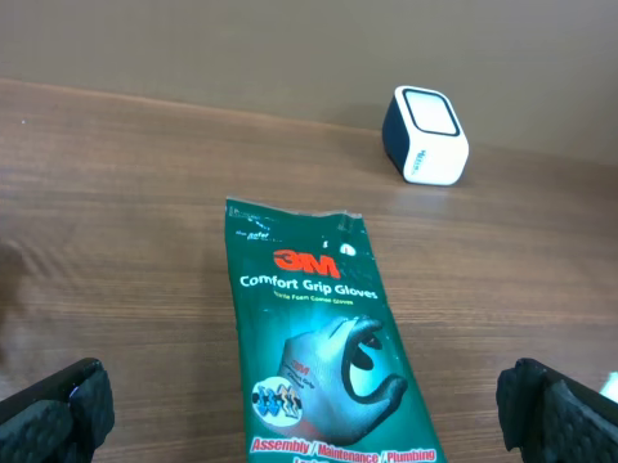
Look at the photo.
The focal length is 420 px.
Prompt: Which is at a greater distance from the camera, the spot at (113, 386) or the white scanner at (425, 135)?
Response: Looks like the white scanner at (425, 135).

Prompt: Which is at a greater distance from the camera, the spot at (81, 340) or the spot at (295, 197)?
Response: Looks like the spot at (295, 197).

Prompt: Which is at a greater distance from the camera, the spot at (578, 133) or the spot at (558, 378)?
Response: Looks like the spot at (578, 133).

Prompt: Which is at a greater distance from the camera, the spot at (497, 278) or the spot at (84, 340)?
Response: Looks like the spot at (497, 278).

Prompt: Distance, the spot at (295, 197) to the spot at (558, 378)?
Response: Looks like 39 centimetres.

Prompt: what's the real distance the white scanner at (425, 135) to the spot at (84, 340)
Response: They're about 43 centimetres apart.

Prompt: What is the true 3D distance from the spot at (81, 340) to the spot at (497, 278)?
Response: The distance is about 38 centimetres.

